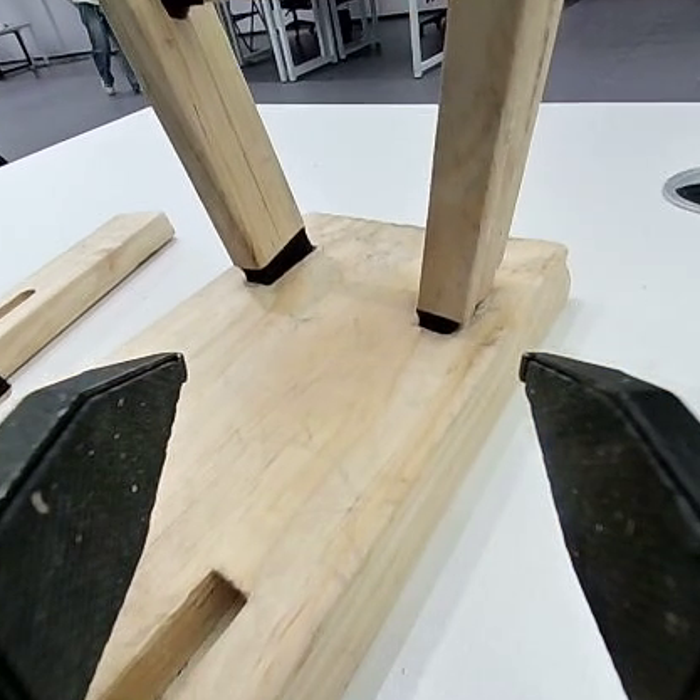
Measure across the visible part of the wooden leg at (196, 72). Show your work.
Real size ≈ 3.8 cm
Edges: (149, 96), (232, 55)
Size in the image = √((232 - 149)² + (96 - 55)²) = 93 px
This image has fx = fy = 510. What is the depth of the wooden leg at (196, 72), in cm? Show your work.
Distance from the camera = focal length · real size / size in the image = 510 · 3.8 / 93 = 20.8 cm
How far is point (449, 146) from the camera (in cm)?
14.9
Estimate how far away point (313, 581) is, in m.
0.12
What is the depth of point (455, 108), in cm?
14.3
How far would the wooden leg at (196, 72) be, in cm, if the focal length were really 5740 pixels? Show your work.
Distance from the camera = focal length · real size / size in the image = 5740 · 3.8 / 93 = 234.5 cm
